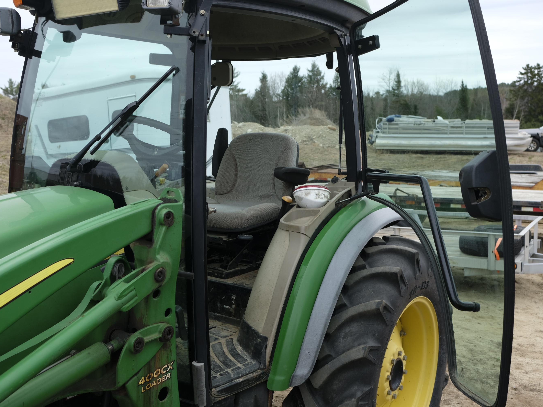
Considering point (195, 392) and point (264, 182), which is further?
point (264, 182)

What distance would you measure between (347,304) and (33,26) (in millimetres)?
2076

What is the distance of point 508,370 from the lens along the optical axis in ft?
6.70

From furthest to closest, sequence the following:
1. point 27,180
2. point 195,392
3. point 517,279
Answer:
point 517,279 → point 27,180 → point 195,392

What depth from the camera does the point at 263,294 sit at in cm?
225

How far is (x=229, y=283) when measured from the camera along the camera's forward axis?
2622 millimetres

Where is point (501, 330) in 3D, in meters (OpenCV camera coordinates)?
(1.00, 0.55, 2.05)

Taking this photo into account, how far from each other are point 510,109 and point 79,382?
3056cm

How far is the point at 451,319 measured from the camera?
2.23 m

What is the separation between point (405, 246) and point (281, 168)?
0.84 meters

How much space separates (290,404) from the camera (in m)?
2.31

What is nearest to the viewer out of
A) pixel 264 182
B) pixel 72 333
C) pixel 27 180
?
pixel 72 333

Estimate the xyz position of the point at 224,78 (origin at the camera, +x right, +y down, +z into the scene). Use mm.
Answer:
(-326, -859, 3252)

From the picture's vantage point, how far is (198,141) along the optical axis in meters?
1.91

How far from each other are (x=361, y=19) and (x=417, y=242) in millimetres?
1303

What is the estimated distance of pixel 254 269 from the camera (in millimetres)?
2943

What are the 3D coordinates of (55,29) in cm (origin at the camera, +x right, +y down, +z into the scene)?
(-103, -83, 225)

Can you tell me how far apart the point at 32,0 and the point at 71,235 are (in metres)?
1.31

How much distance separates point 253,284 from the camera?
7.84 ft

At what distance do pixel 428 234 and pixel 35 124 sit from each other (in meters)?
2.01

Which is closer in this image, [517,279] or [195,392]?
[195,392]

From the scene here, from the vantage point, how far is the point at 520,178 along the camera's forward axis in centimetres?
912
